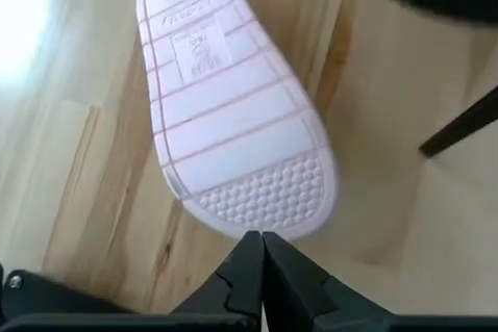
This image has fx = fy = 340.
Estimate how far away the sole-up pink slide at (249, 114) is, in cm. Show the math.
Real size: about 10.3 cm
Endpoints: (153, 128), (311, 106)
Apparent size = sqrt((311 - 153)^2 + (128 - 106)^2) = 160 px
Depth = focal length * real size / apparent size = 340 * 10.3 / 160 = 21.9 cm
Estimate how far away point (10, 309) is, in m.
0.261
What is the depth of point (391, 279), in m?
0.242
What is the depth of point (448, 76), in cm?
25.3
